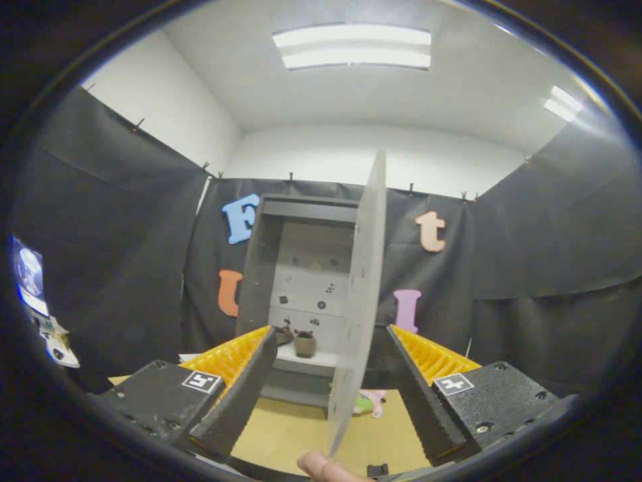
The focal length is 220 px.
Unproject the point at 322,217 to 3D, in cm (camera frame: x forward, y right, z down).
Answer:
(69.1, 0.3, -8.4)

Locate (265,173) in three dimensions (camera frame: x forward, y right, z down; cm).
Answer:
(171.1, -46.8, -64.3)

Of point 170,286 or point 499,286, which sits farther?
point 170,286

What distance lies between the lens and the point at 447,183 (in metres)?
1.37

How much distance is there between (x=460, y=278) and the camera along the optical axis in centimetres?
102.9

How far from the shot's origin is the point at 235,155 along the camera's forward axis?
186.8 cm

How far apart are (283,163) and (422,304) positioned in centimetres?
157.4

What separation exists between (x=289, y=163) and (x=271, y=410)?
1851 millimetres

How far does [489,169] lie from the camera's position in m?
1.37

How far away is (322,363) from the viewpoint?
58.2cm

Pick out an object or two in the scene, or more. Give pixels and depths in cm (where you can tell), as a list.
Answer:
- door (360, 294)
- grey shoe cabinet (270, 268): 87.1 cm

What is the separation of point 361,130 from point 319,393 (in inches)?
83.73

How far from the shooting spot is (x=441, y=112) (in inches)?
58.01

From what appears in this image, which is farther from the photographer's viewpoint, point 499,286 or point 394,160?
point 394,160

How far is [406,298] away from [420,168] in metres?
1.10

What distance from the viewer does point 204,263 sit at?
1171mm

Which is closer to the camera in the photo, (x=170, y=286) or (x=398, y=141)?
(x=170, y=286)

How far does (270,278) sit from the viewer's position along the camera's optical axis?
882mm
